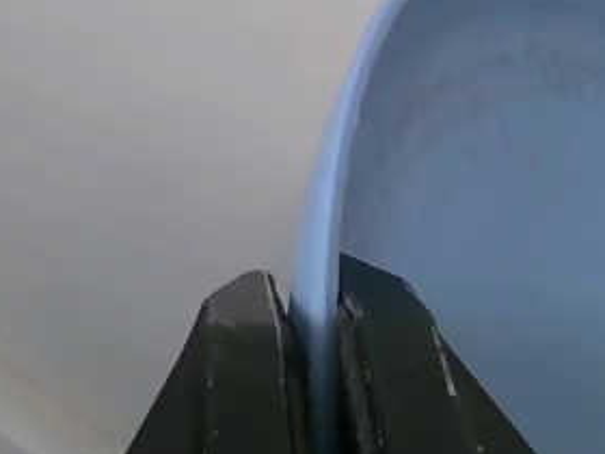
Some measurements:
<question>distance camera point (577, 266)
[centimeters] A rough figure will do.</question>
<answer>16 cm</answer>
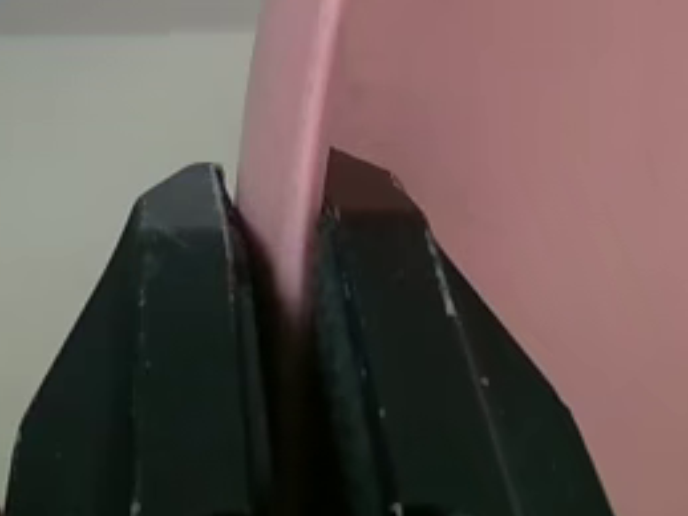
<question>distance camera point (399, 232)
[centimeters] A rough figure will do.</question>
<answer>8 cm</answer>
